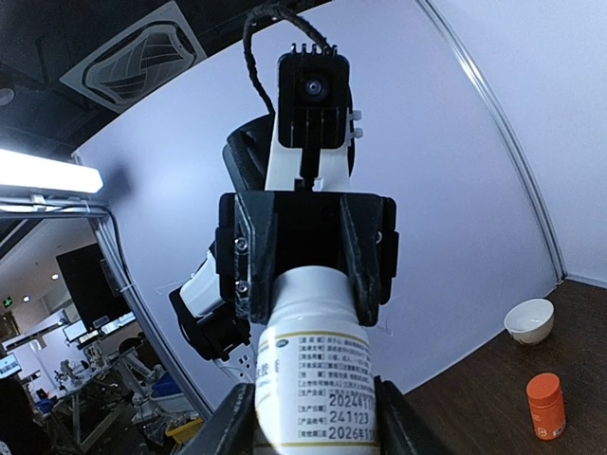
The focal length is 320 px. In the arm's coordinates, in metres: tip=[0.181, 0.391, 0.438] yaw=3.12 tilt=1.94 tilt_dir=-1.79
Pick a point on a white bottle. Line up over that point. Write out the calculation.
White bottle: pixel (315, 391)
Where the gripper would land: (313, 396)
Gap right in the image ~ 0.008 m
Gap up in the image ~ -0.024 m
Image right, in the arm's axes = (cos(yaw), sin(yaw)) = (cos(3.12), sin(3.12)) = (-1.000, 0.022)
Image up, in the arm's axes = (-sin(yaw), cos(yaw)) = (-0.022, -1.000)
Move = gap right * image right + gap up * image up = 0.008 * (-1.000, 0.022) + (-0.024) * (-0.022, -1.000) = (-0.007, 0.024) m
Goal = tip + move = (0.181, 0.391) + (-0.007, 0.024) = (0.174, 0.415) m
Length of the move = sqrt((-0.007)**2 + 0.024**2) = 0.025 m
Lined up before the move (within 0.02 m)? 0.025 >= 0.02, so no
